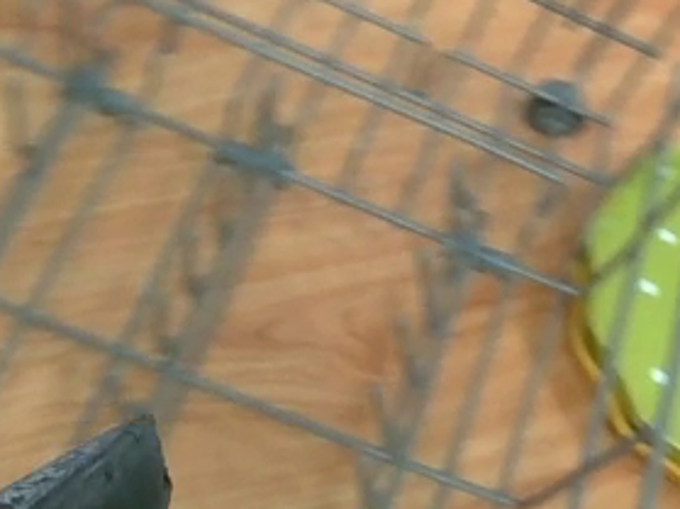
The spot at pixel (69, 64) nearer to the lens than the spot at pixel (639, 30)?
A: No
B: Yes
B
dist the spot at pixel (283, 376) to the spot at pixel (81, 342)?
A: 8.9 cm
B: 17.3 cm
A
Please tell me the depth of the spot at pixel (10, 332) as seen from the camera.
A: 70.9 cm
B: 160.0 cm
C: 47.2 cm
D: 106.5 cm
C
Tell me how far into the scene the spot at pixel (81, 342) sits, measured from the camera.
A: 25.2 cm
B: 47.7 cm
B
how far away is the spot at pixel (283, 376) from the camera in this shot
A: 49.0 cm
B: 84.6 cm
A
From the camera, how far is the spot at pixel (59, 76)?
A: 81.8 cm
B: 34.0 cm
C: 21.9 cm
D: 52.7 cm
D
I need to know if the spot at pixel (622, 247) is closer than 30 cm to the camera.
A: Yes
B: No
B
